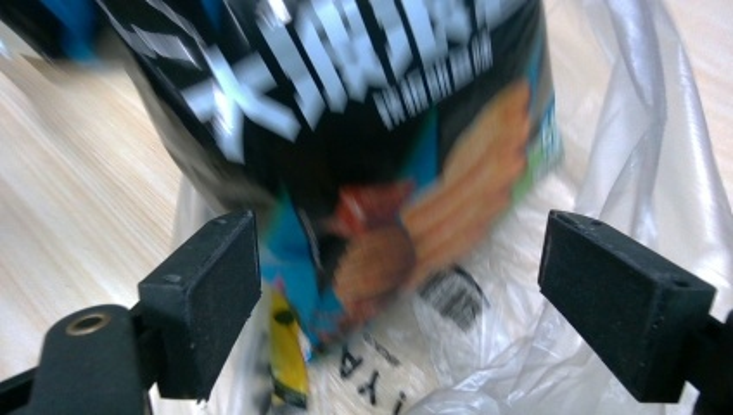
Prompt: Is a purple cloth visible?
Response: No

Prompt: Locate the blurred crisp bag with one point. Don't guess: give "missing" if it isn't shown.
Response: (363, 130)

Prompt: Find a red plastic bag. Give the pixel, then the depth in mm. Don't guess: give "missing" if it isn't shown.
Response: missing

